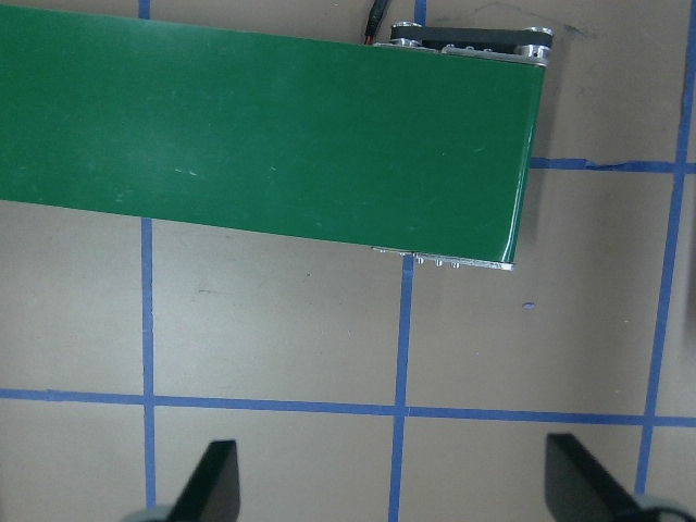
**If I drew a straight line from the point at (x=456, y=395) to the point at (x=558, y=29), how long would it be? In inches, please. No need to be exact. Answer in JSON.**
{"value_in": 14}

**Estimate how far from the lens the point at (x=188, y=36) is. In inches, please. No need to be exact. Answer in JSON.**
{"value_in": 15}

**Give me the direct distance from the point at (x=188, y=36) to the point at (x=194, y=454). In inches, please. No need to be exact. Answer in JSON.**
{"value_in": 15}

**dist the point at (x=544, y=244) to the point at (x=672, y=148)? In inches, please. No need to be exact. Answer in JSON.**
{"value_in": 6}

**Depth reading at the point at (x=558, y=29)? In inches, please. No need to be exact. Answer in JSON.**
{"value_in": 17}

